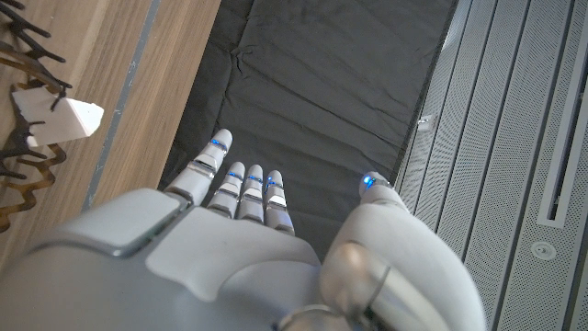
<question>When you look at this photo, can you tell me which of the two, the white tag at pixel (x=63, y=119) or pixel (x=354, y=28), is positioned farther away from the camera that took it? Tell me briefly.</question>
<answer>The more distant is pixel (x=354, y=28).</answer>
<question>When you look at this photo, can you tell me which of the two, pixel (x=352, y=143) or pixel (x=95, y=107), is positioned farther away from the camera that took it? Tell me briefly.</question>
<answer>The more distant is pixel (x=352, y=143).</answer>
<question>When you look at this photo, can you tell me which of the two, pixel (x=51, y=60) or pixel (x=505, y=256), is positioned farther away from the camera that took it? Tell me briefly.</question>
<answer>The more distant is pixel (x=505, y=256).</answer>
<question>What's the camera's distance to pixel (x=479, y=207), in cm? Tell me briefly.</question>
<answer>Pixel (x=479, y=207) sits about 118.5 cm away.</answer>
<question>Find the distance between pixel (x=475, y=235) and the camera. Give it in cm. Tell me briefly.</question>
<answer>Looks like 116.4 cm.</answer>
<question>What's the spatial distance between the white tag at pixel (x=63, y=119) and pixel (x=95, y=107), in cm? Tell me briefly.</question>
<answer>Looks like 2.1 cm.</answer>
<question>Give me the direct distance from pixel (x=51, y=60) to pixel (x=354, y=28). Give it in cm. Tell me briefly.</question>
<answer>I get 86.0 cm.</answer>
